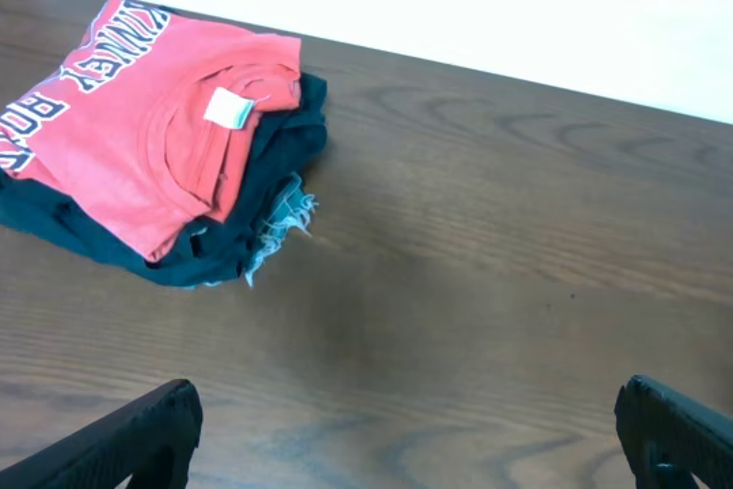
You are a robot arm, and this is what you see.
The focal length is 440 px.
What offset, measured in the gripper's frame, separates the fingertips from the small white label?
Answer: left: 166 mm, up: 7 mm, forward: 338 mm
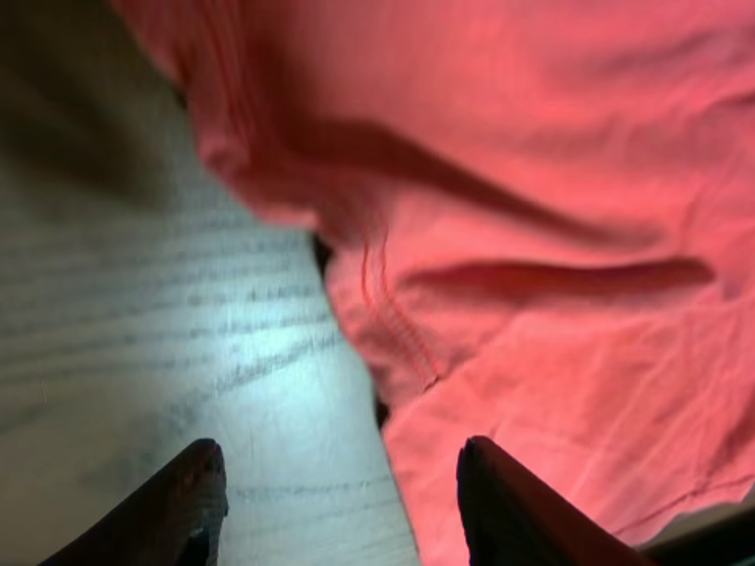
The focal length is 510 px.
What offset, measured in the gripper's frame, separates the fingertips from the coral-red garment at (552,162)?
Answer: right: 64 mm, up: 38 mm, forward: 83 mm
